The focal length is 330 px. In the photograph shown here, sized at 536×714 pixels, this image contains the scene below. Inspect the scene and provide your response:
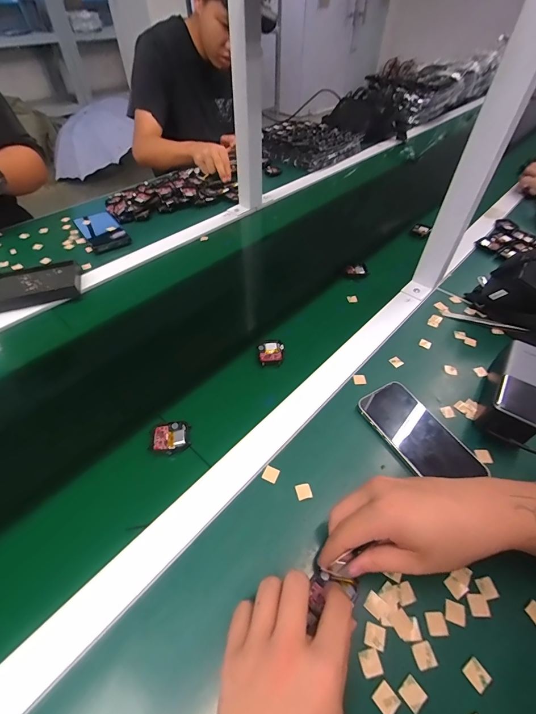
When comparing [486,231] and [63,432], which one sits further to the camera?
[63,432]

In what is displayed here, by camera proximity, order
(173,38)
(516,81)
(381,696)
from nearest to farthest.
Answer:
1. (381,696)
2. (516,81)
3. (173,38)

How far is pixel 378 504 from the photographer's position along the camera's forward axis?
25.4 centimetres

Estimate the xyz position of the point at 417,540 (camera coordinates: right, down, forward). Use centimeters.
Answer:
(11.1, 13.7, 24.4)

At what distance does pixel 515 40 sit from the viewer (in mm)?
342

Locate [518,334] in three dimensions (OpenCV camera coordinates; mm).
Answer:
(382, -34, 500)

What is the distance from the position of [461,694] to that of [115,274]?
26.64 inches

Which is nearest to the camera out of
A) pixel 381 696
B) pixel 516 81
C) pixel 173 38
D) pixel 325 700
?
pixel 325 700

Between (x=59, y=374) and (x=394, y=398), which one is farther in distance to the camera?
(x=59, y=374)

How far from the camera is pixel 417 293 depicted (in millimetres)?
568

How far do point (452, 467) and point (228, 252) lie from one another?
68.3 centimetres

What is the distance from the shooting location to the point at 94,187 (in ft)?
7.82

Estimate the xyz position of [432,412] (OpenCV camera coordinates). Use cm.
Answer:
(20.5, 6.9, 40.7)

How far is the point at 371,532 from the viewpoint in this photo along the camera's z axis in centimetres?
25.3

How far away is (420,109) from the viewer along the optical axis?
1.32 m

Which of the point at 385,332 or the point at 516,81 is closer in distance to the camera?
the point at 516,81

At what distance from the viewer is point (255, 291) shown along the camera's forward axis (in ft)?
3.28

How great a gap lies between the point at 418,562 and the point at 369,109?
137.5 centimetres

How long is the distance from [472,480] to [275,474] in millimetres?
185

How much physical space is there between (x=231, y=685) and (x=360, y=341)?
57.0 centimetres

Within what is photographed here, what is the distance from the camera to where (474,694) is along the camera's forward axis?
251 mm

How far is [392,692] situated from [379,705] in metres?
0.01

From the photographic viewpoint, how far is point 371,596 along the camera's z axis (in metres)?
0.29
